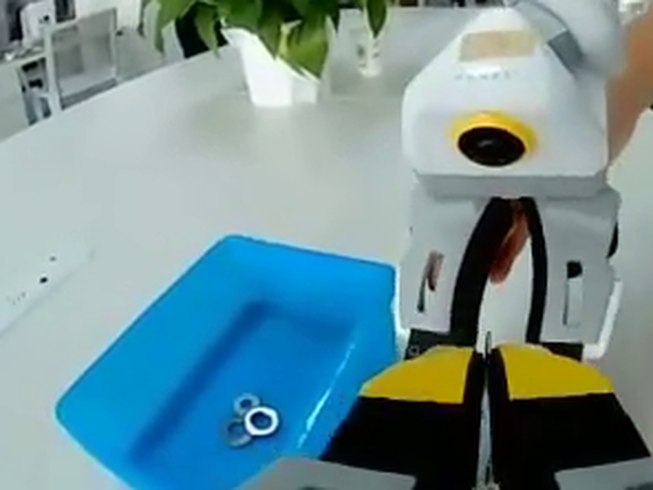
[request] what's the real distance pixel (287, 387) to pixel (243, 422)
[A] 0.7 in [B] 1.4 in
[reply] [B] 1.4 in
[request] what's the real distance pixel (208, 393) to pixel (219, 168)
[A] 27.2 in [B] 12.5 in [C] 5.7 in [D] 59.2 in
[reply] [B] 12.5 in
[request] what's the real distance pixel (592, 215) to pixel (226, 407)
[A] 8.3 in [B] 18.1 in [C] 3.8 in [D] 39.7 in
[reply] [A] 8.3 in
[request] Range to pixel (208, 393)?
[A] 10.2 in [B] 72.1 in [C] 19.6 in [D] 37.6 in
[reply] [A] 10.2 in
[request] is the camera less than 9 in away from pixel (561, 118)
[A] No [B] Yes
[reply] [B] Yes
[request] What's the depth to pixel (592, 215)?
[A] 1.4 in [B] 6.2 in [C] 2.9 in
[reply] [B] 6.2 in
